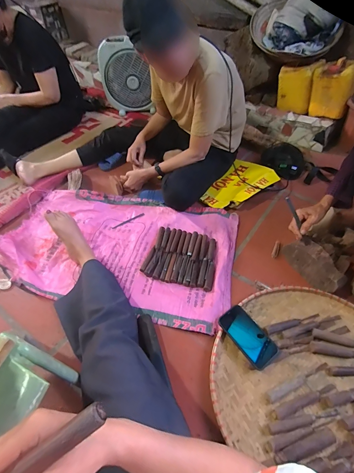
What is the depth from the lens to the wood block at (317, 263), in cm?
81.2
